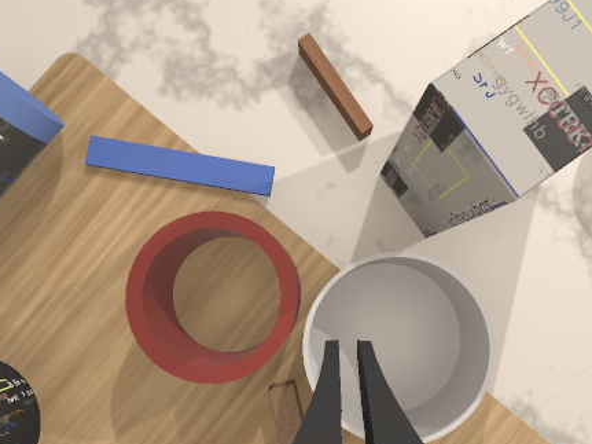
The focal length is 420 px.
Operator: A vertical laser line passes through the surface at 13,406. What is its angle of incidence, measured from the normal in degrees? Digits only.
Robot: 87
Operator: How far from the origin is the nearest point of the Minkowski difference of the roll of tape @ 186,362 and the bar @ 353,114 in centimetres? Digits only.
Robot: 8.7
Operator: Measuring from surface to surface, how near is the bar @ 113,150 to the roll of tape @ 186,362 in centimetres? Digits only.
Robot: 2.1
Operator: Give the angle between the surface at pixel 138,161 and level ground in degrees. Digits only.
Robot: 0
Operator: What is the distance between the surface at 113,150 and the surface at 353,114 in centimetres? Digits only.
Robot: 16.1
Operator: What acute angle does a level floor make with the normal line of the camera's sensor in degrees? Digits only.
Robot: 81
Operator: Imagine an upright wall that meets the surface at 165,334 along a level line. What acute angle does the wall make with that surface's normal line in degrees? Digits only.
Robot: 90
